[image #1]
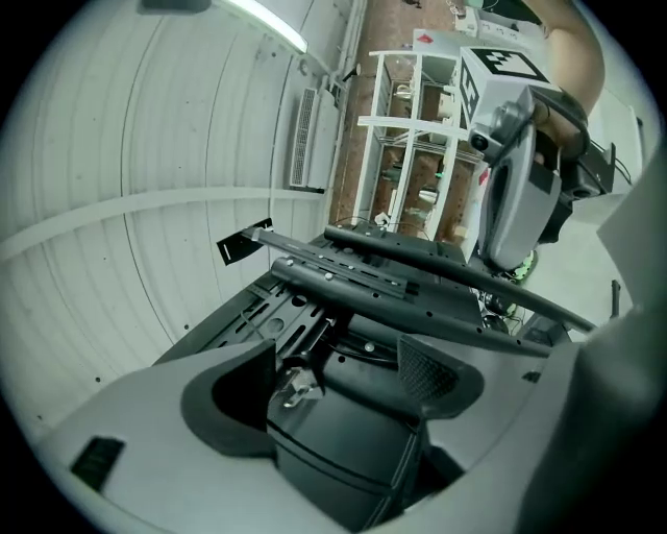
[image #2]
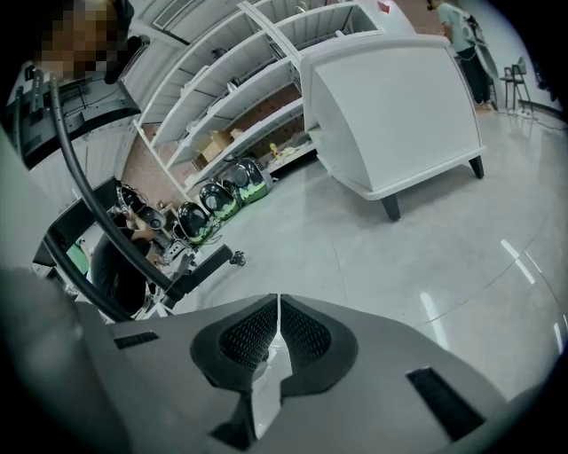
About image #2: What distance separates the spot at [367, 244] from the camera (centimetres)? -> 29 cm
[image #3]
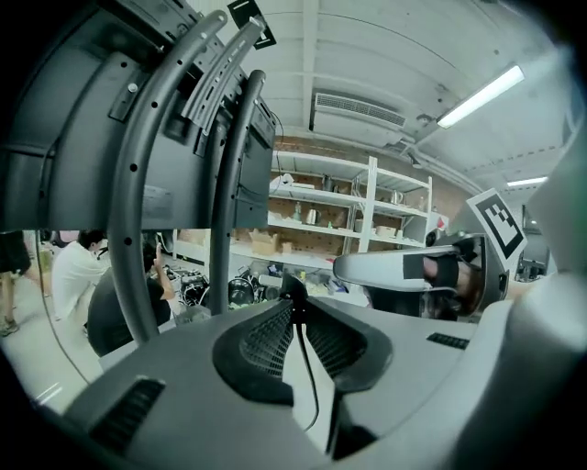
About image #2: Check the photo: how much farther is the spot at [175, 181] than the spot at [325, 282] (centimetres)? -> 126 cm
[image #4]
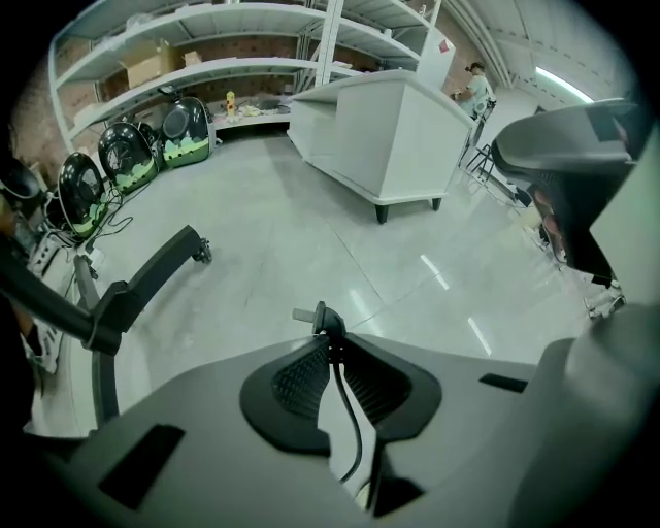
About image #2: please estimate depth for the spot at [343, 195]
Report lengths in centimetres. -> 51 cm
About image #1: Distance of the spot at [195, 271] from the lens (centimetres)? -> 124 cm
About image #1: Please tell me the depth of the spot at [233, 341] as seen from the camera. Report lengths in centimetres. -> 22 cm
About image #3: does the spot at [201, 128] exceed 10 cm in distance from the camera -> yes
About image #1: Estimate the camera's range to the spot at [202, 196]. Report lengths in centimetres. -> 100 cm
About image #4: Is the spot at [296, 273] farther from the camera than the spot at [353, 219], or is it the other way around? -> the spot at [353, 219]
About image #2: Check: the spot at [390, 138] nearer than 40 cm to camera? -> yes
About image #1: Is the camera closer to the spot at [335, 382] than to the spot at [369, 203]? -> yes
